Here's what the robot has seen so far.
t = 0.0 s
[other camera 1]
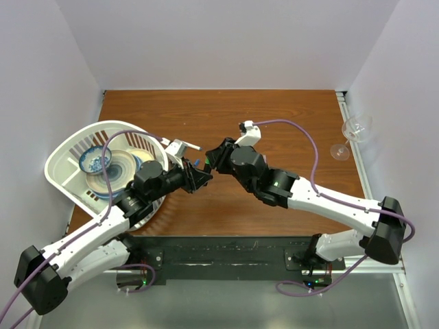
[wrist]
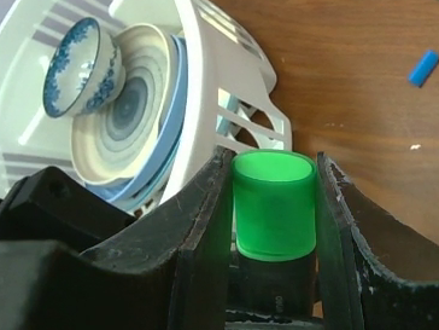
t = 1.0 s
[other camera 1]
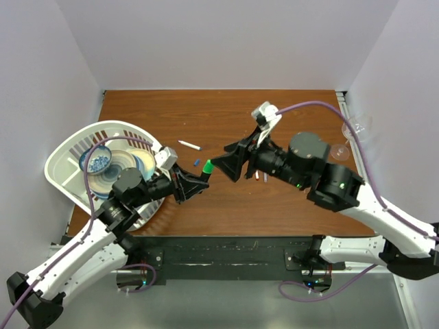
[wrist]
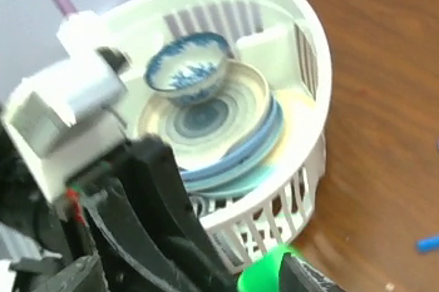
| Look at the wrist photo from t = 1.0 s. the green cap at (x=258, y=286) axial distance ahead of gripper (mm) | 36 |
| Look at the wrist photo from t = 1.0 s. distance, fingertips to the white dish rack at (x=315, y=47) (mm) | 449 |
